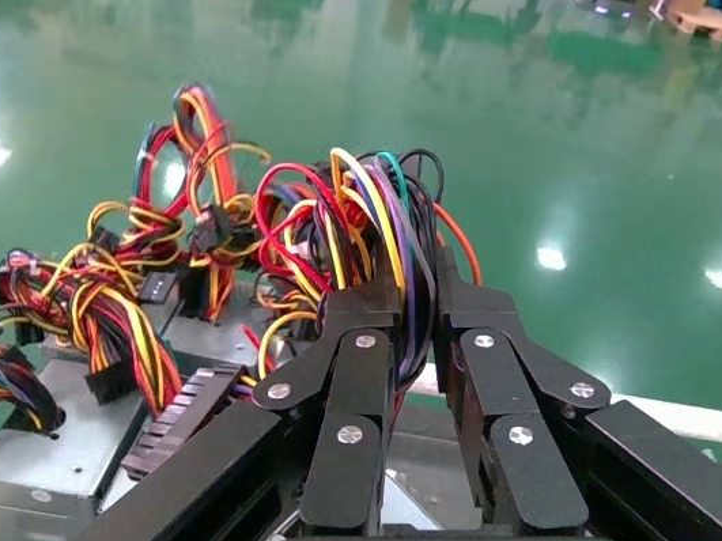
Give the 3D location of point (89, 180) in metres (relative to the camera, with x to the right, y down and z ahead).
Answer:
(-0.967, -0.323, 2.119)

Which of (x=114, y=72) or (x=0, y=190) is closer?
(x=0, y=190)

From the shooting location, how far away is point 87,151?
224.3cm

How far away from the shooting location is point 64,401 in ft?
1.03

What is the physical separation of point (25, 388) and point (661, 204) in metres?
2.85

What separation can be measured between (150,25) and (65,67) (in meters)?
0.69

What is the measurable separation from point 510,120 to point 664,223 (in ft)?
3.12

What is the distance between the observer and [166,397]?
0.31 m

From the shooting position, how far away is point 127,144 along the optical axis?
231.7 centimetres

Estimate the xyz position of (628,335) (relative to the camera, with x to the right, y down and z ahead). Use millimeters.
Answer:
(909, 219, 1992)

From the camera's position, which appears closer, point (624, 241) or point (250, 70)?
point (624, 241)

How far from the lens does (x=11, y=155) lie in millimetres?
2147

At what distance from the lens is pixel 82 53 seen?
9.399 feet

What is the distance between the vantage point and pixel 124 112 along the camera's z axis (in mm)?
2503

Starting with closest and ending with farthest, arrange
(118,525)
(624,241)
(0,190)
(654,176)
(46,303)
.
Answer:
(118,525) → (46,303) → (0,190) → (624,241) → (654,176)

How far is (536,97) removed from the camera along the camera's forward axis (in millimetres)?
3337

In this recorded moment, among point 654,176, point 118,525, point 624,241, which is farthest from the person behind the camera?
point 654,176

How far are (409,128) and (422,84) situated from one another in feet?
1.75

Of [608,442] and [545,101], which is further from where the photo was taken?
[545,101]

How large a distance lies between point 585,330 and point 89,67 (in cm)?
245.6

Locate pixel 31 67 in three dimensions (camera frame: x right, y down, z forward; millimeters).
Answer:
(-1487, -920, 2677)

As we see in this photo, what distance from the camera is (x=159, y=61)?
2915mm

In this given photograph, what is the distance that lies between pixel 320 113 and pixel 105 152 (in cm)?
98.7
